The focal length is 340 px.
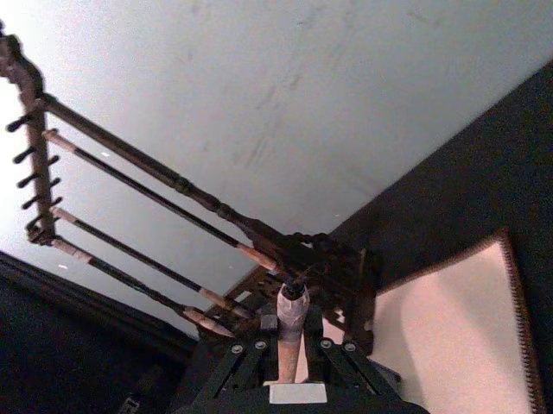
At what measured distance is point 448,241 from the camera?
0.891 feet

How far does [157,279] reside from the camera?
2.816 feet

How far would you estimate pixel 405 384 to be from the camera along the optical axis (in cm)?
23.1

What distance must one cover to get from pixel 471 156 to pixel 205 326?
370 millimetres

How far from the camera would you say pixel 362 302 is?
11.99 inches

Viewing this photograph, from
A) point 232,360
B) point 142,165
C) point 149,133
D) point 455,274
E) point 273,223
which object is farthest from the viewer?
point 273,223

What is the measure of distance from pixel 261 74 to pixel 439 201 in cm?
22.2

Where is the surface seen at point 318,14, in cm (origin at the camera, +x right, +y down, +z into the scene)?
(4.0, -17.6, 30.7)

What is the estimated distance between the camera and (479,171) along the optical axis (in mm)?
281

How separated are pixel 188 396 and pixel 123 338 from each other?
1.192 feet

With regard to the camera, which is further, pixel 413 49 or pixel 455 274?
pixel 413 49

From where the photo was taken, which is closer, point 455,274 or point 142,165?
point 455,274

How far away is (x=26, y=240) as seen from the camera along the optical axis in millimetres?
917

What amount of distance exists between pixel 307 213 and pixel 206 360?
0.513 metres

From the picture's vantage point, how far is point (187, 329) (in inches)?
42.61

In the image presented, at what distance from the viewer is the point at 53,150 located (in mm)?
580

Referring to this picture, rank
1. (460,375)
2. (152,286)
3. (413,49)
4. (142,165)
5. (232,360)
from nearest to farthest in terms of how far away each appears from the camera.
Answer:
(232,360) → (460,375) → (142,165) → (413,49) → (152,286)

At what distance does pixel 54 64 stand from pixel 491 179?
0.513 m

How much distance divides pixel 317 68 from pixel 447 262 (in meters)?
0.221

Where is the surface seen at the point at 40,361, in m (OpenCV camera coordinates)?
(-0.642, 0.424, 0.923)

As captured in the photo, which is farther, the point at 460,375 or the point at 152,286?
the point at 152,286

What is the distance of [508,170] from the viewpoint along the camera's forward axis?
0.252 m

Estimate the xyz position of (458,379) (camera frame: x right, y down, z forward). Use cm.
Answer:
(10.8, 10.1, 19.8)
